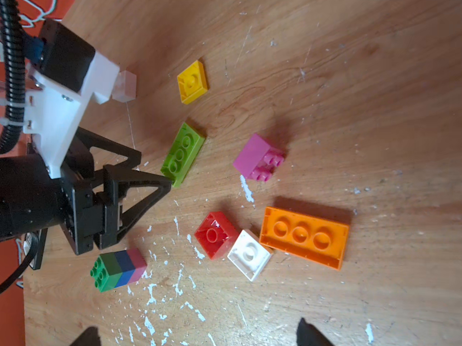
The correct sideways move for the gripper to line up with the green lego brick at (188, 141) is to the left.
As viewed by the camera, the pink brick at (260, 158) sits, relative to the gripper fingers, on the right.
